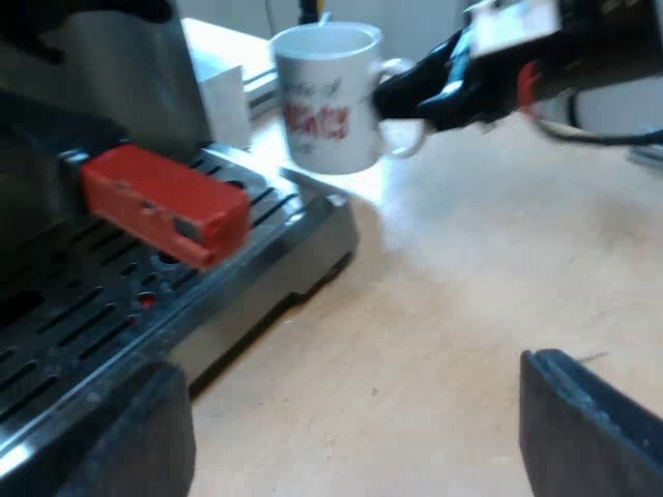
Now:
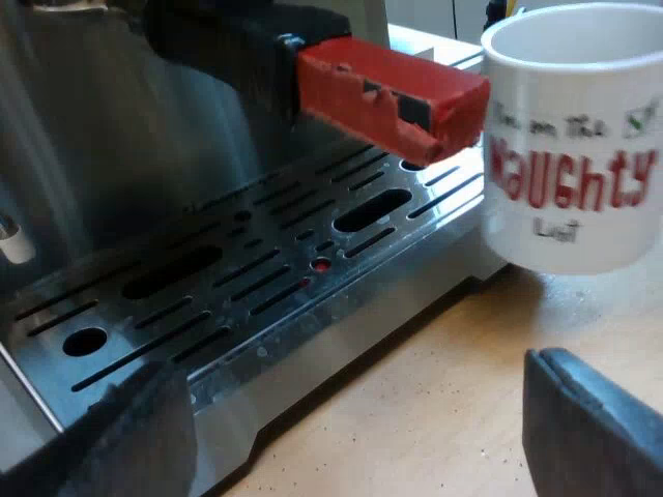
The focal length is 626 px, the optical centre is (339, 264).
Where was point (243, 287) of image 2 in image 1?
[69, 332]
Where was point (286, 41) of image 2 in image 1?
[69, 159]
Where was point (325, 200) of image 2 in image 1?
hidden
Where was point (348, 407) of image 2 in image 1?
hidden
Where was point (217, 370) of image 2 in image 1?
[48, 421]
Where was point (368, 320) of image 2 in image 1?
[197, 348]
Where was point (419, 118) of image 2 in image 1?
[191, 233]
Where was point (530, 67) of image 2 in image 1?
moved
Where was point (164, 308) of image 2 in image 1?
out of view
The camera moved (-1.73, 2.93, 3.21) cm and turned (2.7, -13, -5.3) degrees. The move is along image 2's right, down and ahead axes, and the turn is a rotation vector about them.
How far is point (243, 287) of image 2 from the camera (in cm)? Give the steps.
In image 1: (69, 332)
Lens distortion: small
Corrected for the turn = (69, 332) rotated by (-2.7, 13, 5.3) degrees = (218, 339)
Shift in y = 339 - 287 = 52 px
Pixels from centre = 339 - 264 = 75 px
Depth = (focal length * move down - pixels from centre * move ahead) / shift = (626 * 2.93 - 75 * 3.21) / 52 = (1834.18 - 240.75) / 52 = 1593.43 / 52 = 30.6 cm
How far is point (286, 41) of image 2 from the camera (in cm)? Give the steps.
In image 1: (69, 159)
Lens distortion: small
Corrected for the turn = (69, 159) rotated by (-2.7, 13, 5.3) degrees = (235, 179)
Shift in y = 179 - 41 = 138 px
Pixels from centre = 179 - 264 = -85 px
Depth = (focal length * move down - pixels from centre * move ahead) / shift = (626 * 2.93 - (-85) * 3.21) / 138 = (1834.18 - (-272.85)) / 138 = 2107.03 / 138 = 15.3 cm
